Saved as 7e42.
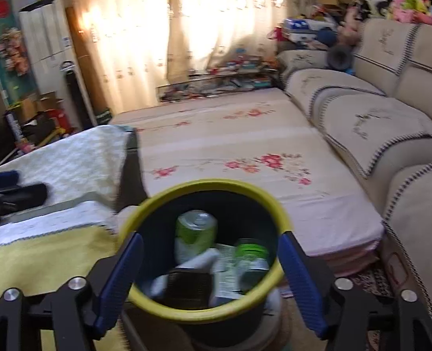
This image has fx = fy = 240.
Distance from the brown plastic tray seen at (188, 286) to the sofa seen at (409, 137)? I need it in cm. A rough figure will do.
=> 94
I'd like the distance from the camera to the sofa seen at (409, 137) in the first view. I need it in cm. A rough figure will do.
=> 71
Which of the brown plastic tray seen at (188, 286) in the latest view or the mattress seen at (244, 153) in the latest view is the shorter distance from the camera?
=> brown plastic tray
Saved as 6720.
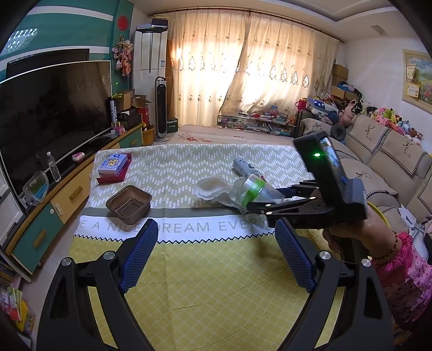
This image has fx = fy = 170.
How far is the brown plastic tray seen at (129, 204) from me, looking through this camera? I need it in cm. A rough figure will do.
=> 28
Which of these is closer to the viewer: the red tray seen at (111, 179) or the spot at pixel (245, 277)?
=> spot at pixel (245, 277)
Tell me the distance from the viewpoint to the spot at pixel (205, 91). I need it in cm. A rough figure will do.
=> 252
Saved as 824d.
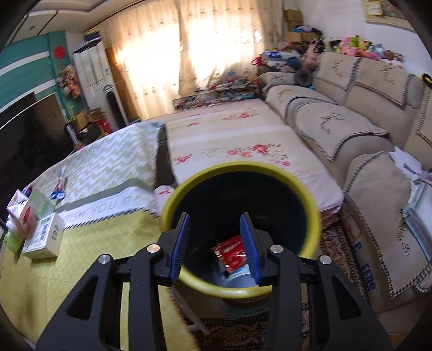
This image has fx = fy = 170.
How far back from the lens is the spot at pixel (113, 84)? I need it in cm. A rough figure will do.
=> 187
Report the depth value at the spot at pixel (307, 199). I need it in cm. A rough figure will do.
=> 21
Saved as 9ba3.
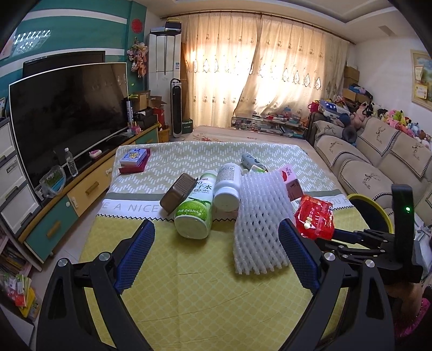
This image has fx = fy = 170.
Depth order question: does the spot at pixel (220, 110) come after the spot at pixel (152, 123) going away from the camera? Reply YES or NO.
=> YES
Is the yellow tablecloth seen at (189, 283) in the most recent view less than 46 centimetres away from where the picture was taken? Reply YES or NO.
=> YES
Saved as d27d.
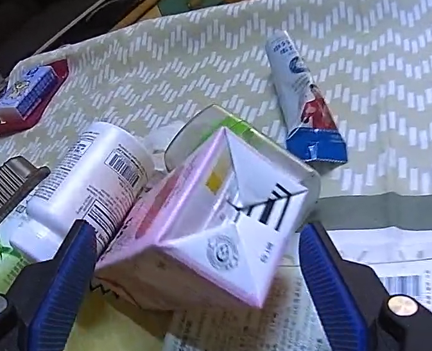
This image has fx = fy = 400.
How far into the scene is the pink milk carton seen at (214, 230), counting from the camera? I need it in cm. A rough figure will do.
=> 12
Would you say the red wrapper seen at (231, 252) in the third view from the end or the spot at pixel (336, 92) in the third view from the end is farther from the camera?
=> spot at pixel (336, 92) in the third view from the end
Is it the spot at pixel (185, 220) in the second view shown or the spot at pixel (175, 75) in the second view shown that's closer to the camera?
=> spot at pixel (185, 220) in the second view shown
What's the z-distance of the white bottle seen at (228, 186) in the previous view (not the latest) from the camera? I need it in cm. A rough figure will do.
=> 25
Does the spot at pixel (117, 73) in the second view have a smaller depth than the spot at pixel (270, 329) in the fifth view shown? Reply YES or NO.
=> NO
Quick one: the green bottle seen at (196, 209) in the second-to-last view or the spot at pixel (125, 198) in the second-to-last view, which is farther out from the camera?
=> spot at pixel (125, 198) in the second-to-last view
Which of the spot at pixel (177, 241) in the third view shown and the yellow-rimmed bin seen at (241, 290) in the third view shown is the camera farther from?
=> yellow-rimmed bin seen at (241, 290) in the third view shown
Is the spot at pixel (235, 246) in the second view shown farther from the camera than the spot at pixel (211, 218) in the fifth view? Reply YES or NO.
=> YES
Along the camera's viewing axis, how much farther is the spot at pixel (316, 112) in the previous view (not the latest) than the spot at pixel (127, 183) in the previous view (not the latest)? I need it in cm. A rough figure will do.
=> 174
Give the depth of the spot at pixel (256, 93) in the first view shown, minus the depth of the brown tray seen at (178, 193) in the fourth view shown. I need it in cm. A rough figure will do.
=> 200
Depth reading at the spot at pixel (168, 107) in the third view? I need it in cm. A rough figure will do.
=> 257
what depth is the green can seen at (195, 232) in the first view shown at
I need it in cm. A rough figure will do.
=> 36
